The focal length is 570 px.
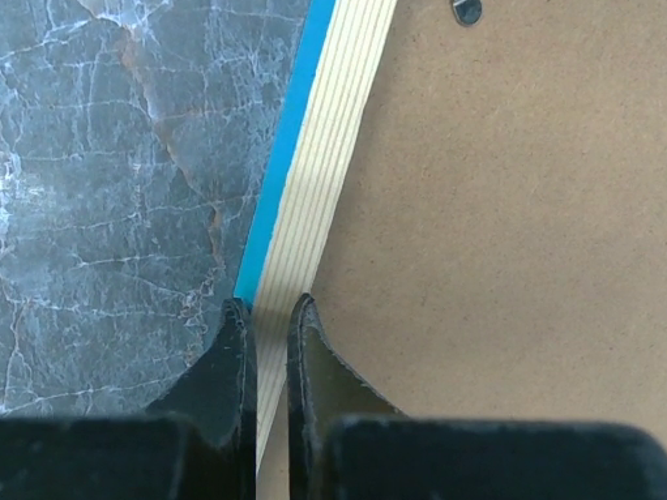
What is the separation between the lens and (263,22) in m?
0.142

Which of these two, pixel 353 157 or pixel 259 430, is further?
pixel 353 157

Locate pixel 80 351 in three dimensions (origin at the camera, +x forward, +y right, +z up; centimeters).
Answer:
(15.0, -7.0, -2.8)

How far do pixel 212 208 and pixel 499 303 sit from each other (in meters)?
0.096

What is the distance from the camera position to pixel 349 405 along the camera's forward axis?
0.081 metres

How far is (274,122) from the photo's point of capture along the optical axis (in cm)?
15.1

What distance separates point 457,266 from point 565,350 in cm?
5.7

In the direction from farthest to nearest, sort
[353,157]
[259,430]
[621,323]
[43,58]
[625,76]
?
[621,323] > [625,76] > [353,157] > [43,58] > [259,430]

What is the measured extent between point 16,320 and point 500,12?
152 millimetres

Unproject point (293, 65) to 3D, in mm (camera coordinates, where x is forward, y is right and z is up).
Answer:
(148, -11, 48)

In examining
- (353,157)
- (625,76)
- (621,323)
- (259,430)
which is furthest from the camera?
(621,323)

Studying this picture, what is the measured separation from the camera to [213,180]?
150 millimetres

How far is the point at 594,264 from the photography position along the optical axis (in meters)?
0.192

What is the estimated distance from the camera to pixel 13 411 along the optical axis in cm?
14.9

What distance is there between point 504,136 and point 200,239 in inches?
3.57

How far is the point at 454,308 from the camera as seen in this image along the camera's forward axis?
0.179m

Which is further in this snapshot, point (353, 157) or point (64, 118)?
point (353, 157)

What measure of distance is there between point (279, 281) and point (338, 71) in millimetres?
56

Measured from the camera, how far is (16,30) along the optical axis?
0.123m

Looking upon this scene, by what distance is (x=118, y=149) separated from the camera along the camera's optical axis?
13.9 cm

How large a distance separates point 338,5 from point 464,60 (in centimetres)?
3.9

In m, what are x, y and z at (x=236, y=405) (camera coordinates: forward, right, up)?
(0.081, -0.014, -0.022)

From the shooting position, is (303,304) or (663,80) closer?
(303,304)
